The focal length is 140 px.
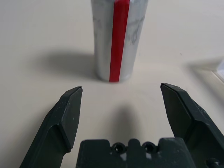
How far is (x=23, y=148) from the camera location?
0.399 ft

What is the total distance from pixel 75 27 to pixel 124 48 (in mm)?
166

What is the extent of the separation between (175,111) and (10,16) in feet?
1.10

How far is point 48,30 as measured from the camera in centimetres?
24.8

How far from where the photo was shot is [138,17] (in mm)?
121

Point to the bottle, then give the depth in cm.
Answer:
[119, 38], 13.0 cm

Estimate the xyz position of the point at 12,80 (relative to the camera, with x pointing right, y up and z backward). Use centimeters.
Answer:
(-12.4, 0.6, -17.0)

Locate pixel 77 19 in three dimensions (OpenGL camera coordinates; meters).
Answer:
(-0.072, 0.134, -0.282)

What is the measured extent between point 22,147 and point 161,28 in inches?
11.91

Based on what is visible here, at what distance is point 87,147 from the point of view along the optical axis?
63 mm

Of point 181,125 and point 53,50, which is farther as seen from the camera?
point 53,50

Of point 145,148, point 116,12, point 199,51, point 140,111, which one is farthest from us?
point 199,51

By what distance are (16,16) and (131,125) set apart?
0.30m

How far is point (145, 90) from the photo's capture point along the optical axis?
177 millimetres

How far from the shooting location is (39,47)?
21.5 centimetres

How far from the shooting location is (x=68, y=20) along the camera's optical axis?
27.7cm

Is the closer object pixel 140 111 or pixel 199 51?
pixel 140 111

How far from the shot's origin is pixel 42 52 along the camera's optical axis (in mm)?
208
